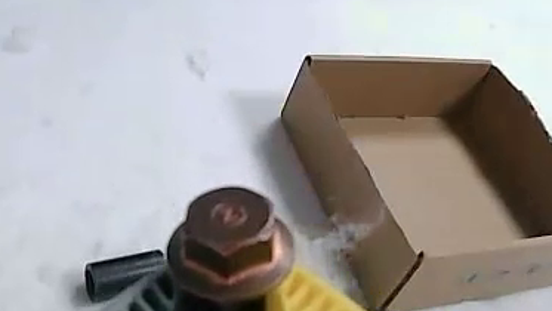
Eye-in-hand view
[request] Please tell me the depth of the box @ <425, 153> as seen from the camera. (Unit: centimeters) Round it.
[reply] about 44cm
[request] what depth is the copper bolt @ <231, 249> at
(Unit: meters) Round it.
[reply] about 0.11m
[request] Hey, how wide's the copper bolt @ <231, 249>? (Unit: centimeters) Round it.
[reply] about 2cm
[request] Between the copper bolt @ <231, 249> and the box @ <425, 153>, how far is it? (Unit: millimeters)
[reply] about 347mm
